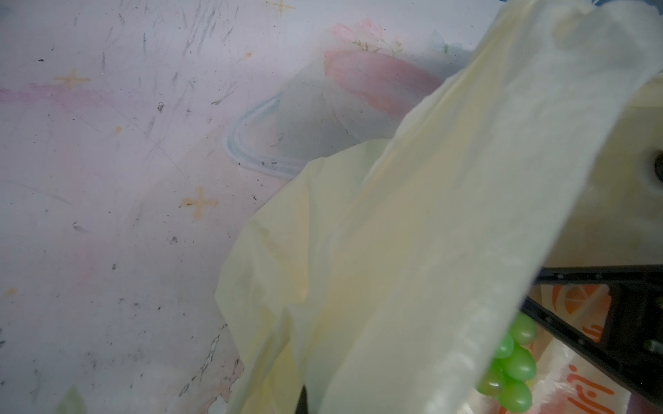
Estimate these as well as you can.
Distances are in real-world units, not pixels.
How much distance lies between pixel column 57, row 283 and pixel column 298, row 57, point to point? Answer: 10 inches
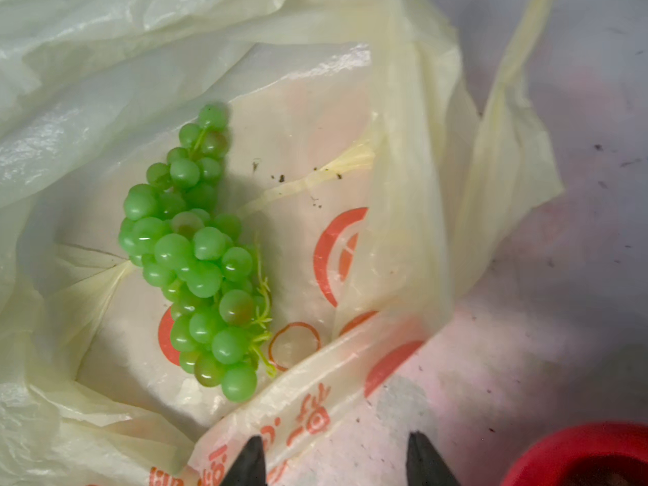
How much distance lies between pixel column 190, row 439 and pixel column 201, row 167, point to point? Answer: 7 inches
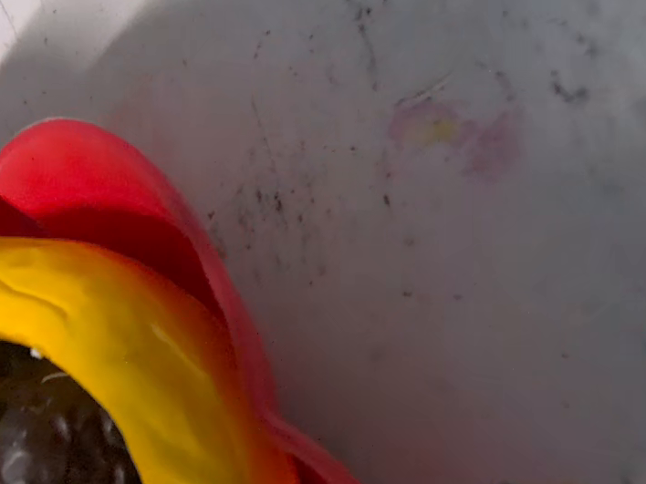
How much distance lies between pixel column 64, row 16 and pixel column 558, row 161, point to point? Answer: 6 inches
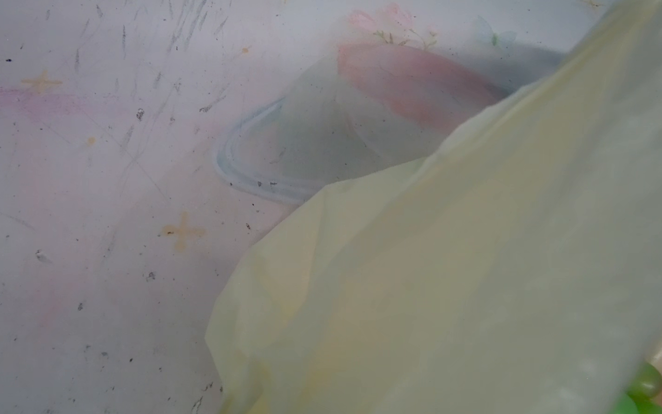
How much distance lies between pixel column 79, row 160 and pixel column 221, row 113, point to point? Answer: 4 inches
